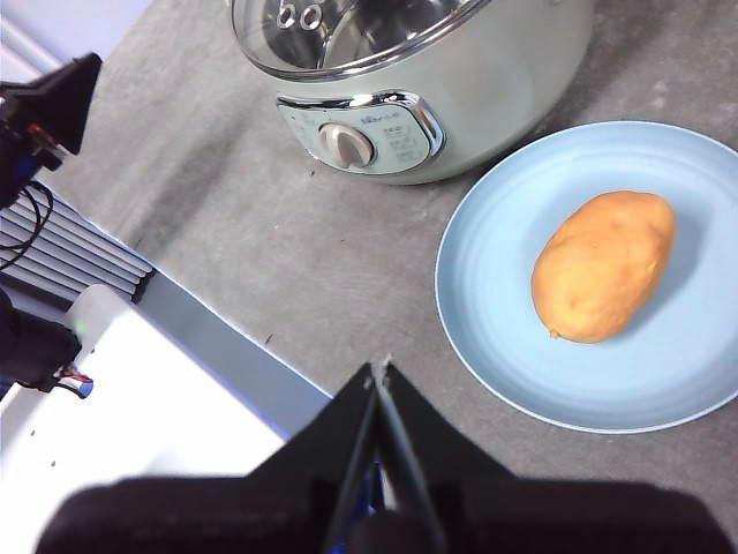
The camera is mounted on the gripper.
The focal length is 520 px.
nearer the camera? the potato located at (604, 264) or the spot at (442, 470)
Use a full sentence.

Comparing the potato located at (604, 264) with the spot at (442, 470), the nearer to the camera is the spot at (442, 470).

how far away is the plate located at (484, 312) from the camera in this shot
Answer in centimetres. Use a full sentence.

The z-distance from the camera to the plate located at (484, 312) is 34.8 cm.

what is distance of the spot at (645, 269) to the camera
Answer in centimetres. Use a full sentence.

Relative to the camera, the spot at (645, 269) sits at a depth of 27.1 cm.

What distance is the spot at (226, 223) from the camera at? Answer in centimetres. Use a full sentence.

From the lens, the spot at (226, 223) is about 50.2 cm away.

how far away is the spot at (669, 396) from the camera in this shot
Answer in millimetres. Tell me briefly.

The depth of the spot at (669, 396) is 280 mm.

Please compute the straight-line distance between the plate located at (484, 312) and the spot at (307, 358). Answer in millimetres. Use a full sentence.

The Euclidean distance from the plate located at (484, 312) to the spot at (307, 358) measures 142 mm.

